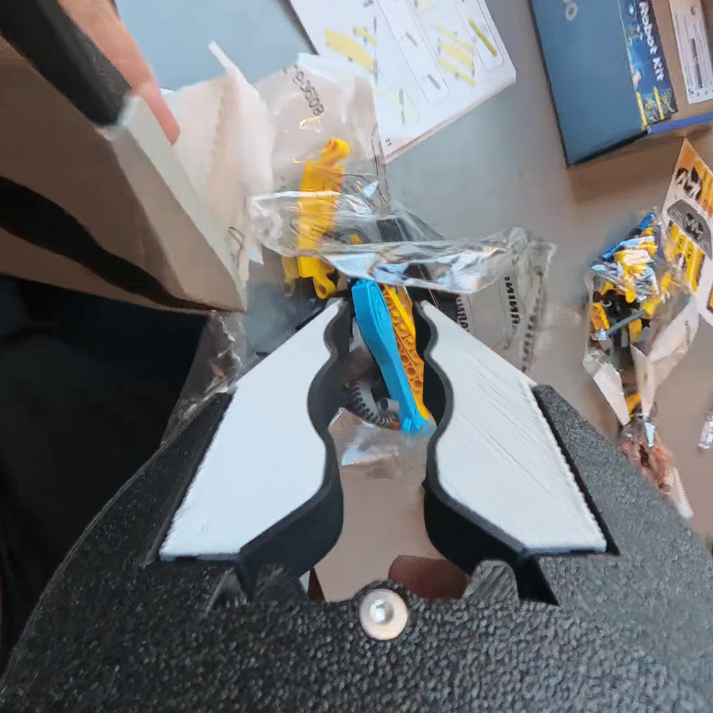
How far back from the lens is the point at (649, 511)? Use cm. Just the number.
6.6
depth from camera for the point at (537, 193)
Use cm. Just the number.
27.7
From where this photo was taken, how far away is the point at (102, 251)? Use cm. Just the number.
10.3
